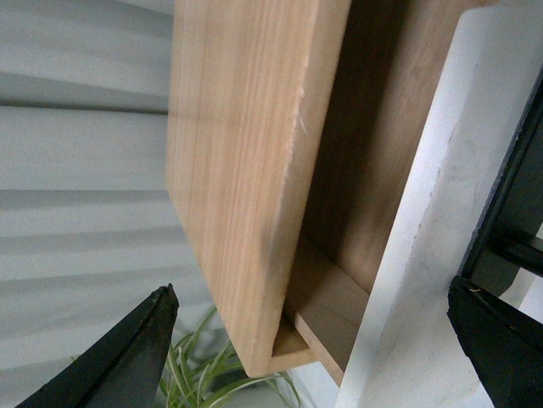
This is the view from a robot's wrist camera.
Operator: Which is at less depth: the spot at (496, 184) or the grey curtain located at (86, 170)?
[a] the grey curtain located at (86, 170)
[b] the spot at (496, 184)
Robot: [b] the spot at (496, 184)
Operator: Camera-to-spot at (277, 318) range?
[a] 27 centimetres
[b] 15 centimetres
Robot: [b] 15 centimetres
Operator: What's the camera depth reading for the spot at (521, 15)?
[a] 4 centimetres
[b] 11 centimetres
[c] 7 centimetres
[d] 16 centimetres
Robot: [c] 7 centimetres
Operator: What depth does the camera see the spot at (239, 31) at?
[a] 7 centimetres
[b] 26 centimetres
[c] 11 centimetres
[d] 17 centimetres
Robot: [d] 17 centimetres
